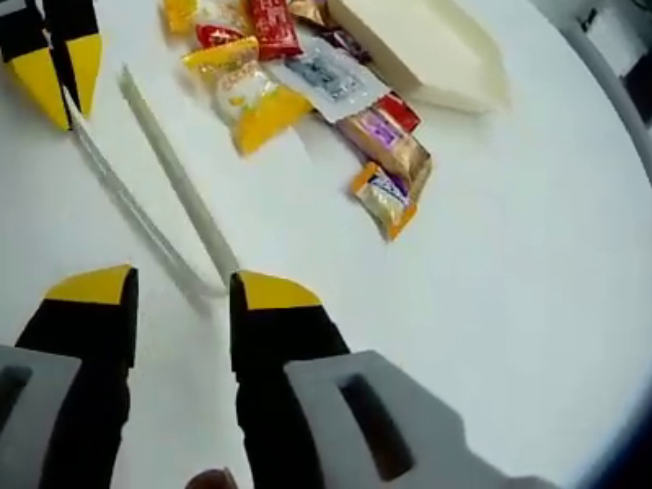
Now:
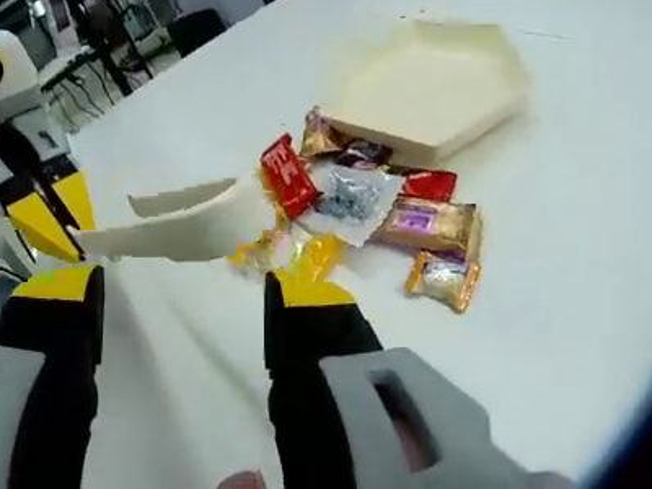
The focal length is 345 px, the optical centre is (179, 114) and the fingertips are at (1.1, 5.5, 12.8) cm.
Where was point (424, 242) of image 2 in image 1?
[380, 156]
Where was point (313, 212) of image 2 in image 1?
[284, 65]
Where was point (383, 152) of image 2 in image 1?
[364, 57]
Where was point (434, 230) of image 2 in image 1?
[394, 151]
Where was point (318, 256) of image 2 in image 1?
[283, 107]
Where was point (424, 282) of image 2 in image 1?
[370, 192]
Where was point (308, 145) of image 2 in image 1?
[296, 6]
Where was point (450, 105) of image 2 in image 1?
[432, 65]
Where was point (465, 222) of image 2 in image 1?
[419, 162]
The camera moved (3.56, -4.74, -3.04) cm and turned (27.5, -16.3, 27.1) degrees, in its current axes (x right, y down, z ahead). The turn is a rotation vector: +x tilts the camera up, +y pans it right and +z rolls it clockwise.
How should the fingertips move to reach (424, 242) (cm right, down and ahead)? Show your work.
Match in image 1: (380, 156)
Lens distortion: too large to triangulate
Estimated depth ≈ 15.3 cm
Right of the camera ≈ 14.2 cm
Down from the camera ≈ 7.4 cm
From the fingertips = (right, down, depth) - fingertips = (14.2, 7.4, 15.3) - (1.1, 5.5, 12.8) = (13.1, 1.9, 2.5) cm
Between the fingers? no
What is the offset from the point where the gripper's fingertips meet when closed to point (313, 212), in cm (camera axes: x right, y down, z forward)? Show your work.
Match in image 1: (284, 65)
Lens distortion: too large to triangulate
Estimated depth ≈ 23.0 cm
Right of the camera ≈ 9.8 cm
Down from the camera ≈ 7.1 cm
From the fingertips = (right, down, depth) - fingertips = (9.8, 7.1, 23.0) - (1.1, 5.5, 12.8) = (8.7, 1.6, 10.2) cm
Between the fingers? no
